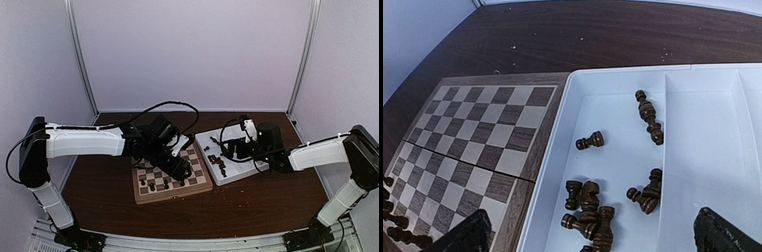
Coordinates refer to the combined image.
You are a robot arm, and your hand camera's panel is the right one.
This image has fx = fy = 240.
Operator: Give the distance from the end effector fingertips to the white tray at 712,144. Give it in millimeters. Format: JSON
Robot: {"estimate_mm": 162}
